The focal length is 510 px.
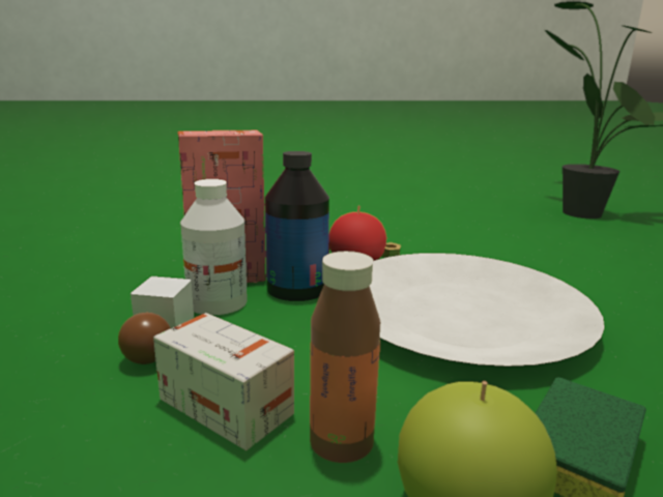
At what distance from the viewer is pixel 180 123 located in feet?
7.182

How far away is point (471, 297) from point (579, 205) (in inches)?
17.62

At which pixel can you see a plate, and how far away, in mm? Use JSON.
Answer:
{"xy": [481, 310], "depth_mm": 534}

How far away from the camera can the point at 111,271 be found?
24.42 inches

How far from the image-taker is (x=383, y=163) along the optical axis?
4.535 ft

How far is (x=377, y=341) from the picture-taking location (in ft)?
1.025

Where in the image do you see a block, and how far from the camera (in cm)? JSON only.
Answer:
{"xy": [165, 299], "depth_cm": 46.3}

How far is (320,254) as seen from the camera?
54.8 centimetres

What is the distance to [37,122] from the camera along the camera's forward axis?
6.909 feet

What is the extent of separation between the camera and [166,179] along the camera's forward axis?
112.2 cm

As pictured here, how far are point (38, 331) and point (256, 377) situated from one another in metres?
0.272

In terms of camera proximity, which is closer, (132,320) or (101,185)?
(132,320)

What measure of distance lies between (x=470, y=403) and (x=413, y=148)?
1.454m

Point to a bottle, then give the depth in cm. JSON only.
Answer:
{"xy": [214, 251], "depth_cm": 49.7}

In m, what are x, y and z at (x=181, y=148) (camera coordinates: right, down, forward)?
(-0.154, -0.103, 0.526)

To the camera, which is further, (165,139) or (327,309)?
(165,139)

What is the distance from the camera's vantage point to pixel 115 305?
53.3cm

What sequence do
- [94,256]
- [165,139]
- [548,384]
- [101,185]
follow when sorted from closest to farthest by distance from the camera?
[548,384] < [94,256] < [101,185] < [165,139]

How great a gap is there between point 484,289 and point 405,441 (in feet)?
1.131

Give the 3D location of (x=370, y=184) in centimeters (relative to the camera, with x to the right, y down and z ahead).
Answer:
(8.5, -13.9, 111.9)
